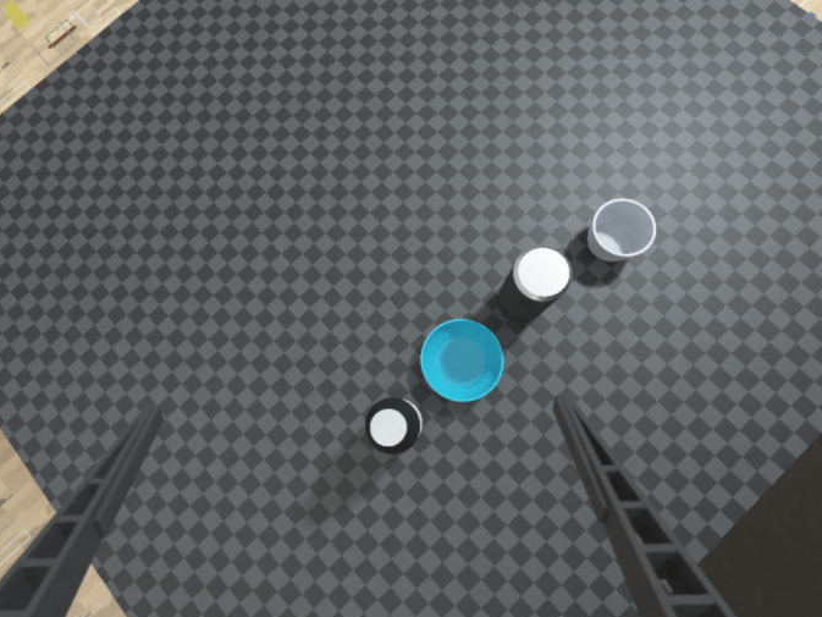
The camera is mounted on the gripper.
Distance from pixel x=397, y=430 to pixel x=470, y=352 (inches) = 7 in
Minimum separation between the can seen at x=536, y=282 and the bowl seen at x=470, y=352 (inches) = 1 in
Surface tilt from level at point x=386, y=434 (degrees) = 0°
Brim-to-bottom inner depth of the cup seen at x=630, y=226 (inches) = 2 in
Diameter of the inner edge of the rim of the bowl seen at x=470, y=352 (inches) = 3 in
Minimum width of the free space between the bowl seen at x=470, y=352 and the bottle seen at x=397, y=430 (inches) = 1 in
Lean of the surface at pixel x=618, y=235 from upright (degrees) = 90°
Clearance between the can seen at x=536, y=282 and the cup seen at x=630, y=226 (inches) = 3 in
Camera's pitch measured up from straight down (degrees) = 11°
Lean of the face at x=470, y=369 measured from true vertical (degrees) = 90°
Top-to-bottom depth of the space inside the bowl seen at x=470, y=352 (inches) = 1 in
